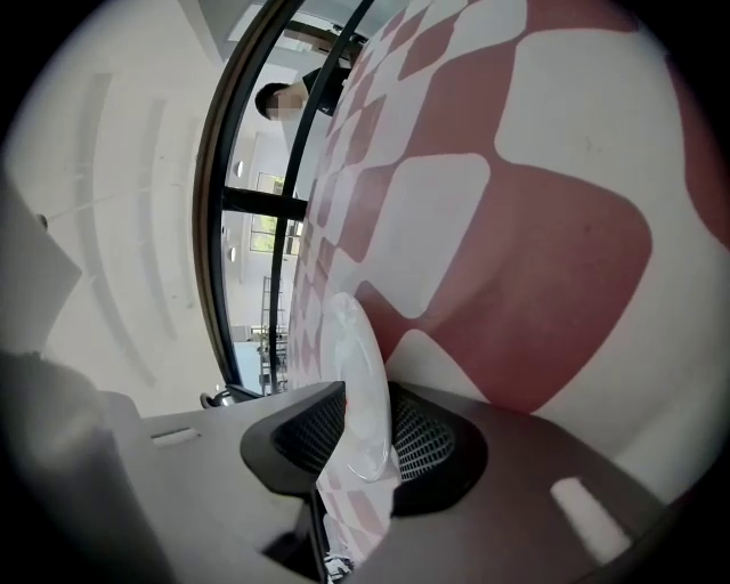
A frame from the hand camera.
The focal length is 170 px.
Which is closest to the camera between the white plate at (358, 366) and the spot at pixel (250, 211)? white plate at (358, 366)
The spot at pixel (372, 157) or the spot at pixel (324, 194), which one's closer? spot at pixel (372, 157)
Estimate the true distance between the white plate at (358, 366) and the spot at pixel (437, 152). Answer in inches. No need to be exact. 6
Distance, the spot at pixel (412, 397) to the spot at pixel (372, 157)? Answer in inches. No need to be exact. 7
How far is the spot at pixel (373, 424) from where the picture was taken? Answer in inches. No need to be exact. 4
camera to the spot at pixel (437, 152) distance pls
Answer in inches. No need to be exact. 3
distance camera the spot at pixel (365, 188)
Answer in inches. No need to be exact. 6
